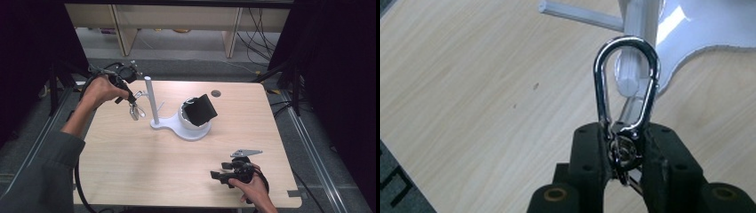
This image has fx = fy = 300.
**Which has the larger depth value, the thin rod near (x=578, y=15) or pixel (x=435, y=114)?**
pixel (x=435, y=114)

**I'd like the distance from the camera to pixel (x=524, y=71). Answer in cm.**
34.6

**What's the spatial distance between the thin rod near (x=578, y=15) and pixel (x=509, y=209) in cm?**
24.7

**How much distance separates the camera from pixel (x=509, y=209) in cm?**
33.4

